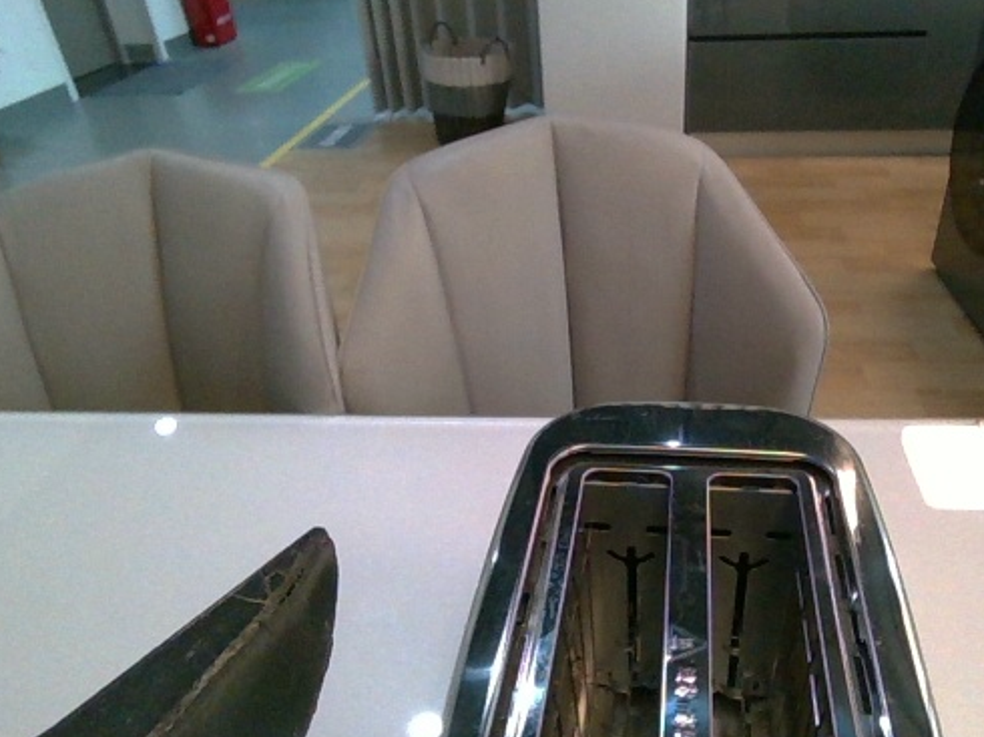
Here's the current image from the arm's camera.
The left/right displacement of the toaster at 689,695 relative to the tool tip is 21mm to the right.
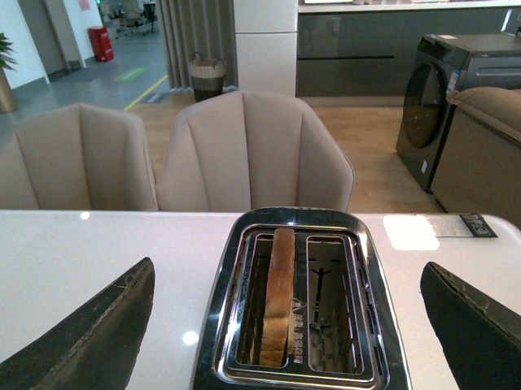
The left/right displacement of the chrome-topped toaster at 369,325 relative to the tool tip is 79mm to the right.
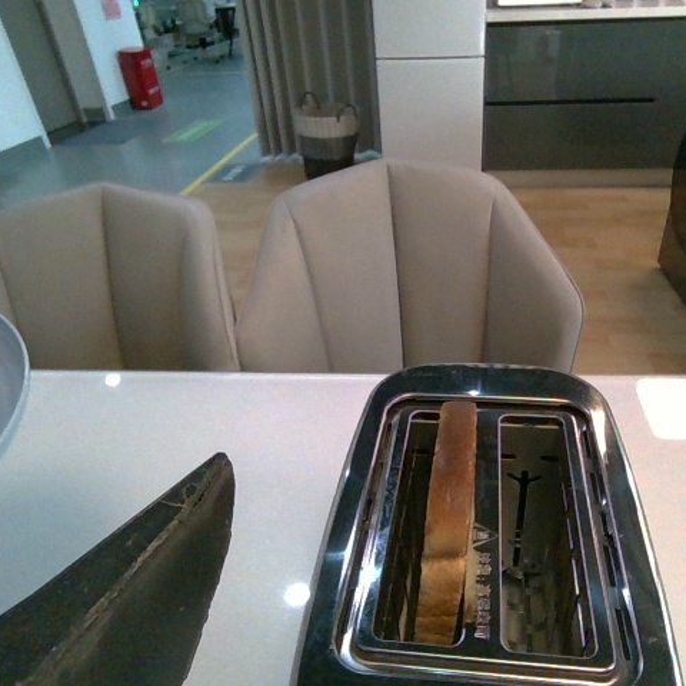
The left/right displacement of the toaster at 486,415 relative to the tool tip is 31mm to the right.
